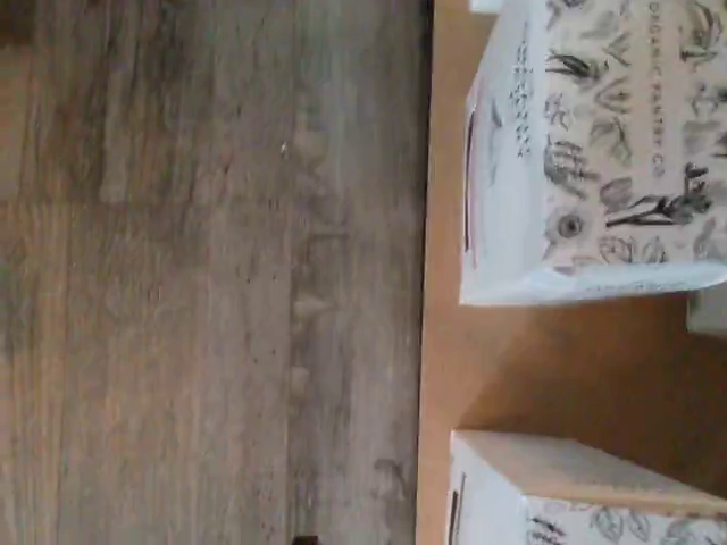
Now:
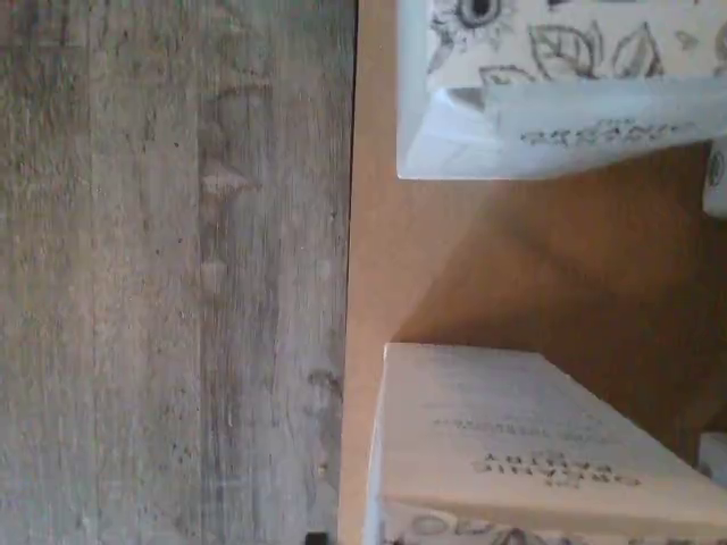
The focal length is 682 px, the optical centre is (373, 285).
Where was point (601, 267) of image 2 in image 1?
[613, 370]
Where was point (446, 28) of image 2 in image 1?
[553, 237]
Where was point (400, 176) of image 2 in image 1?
[462, 302]
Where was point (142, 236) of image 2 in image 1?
[244, 348]
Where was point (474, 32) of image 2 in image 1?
[568, 239]
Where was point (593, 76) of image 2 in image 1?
[632, 262]
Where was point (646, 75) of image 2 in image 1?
[660, 261]
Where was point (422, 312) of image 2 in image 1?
[478, 406]
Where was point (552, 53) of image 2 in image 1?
[610, 251]
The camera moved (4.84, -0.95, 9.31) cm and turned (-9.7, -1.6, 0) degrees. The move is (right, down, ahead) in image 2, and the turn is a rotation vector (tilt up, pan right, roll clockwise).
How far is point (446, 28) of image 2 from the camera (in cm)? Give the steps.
Match in image 1: (553, 237)
Lens distortion: small
Without the rotation = (553, 237) rotated by (9.7, 1.6, 0) degrees = (579, 118)
Disparity in x = 579 - 446 = 133 px
Pixels from centre = 579 - 373 = 206 px
Depth = (focal length * move right - pixels from centre * move ahead) / disparity = (682 * 4.84 - 206 * 9.31) / 133 = (3300.88 - 1917.86) / 133 = 1383.02 / 133 = 10.4 cm
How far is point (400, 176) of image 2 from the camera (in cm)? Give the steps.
Match in image 1: (462, 302)
Lens distortion: small
Without the rotation = (462, 302) rotated by (9.7, 1.6, 0) degrees = (483, 186)
Disparity in x = 483 - 400 = 83 px
Pixels from centre = 483 - 373 = 110 px
Depth = (focal length * move right - pixels from centre * move ahead) / disparity = (682 * 4.84 - 110 * 9.31) / 83 = (3300.88 - 1024.1) / 83 = 2276.78 / 83 = 27.4 cm
